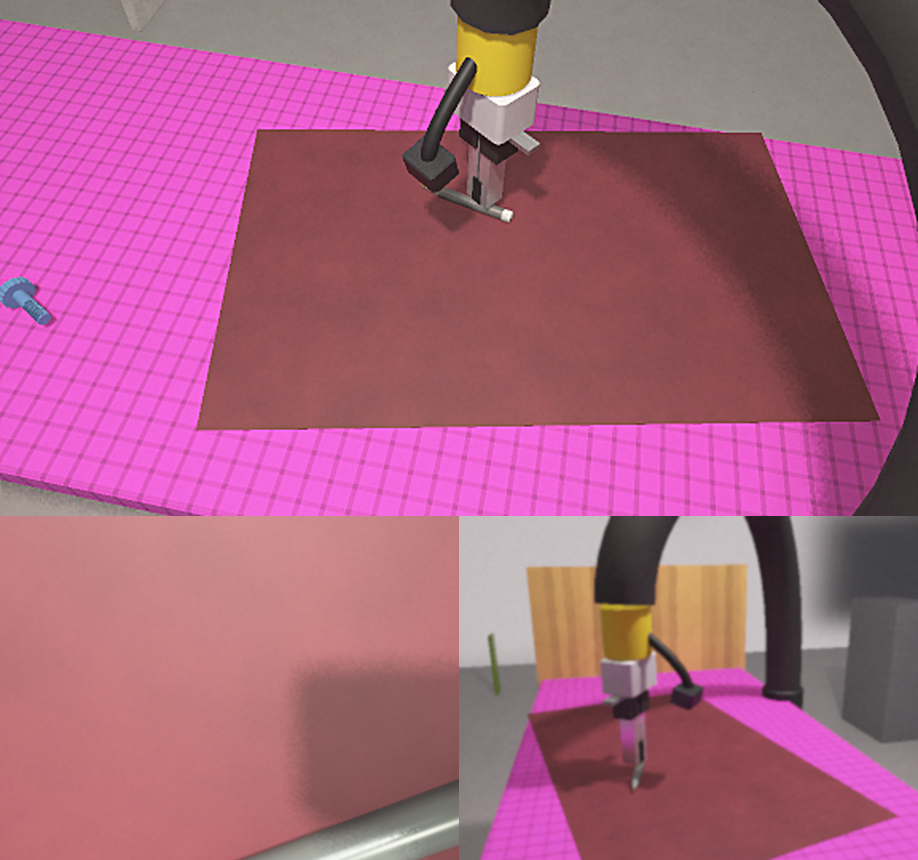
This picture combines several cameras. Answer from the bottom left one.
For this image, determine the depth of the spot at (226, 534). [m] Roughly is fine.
About 0.10 m
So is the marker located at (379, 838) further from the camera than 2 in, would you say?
Yes
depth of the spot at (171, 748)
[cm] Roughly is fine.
About 12 cm
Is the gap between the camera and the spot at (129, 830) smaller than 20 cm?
Yes
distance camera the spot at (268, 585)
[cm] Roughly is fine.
About 10 cm
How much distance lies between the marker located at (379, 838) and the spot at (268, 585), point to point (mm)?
About 56 mm
